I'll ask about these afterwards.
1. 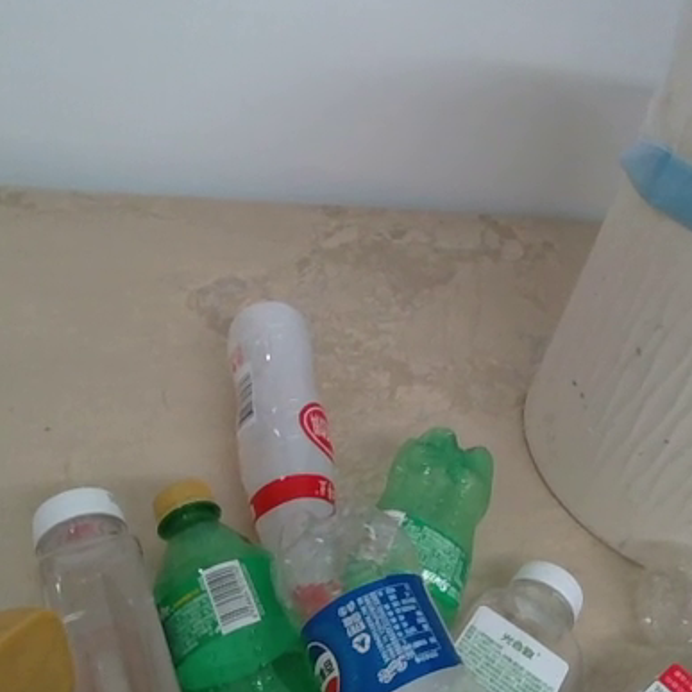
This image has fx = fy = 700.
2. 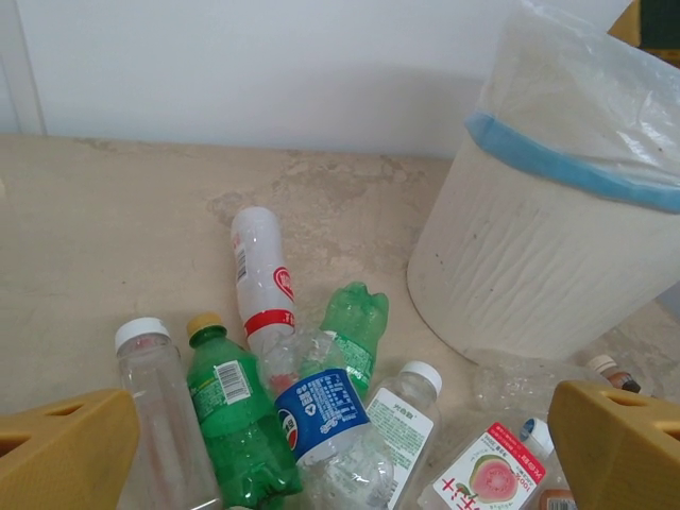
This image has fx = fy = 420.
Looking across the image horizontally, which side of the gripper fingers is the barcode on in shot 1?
Left.
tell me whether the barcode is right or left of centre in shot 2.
Left.
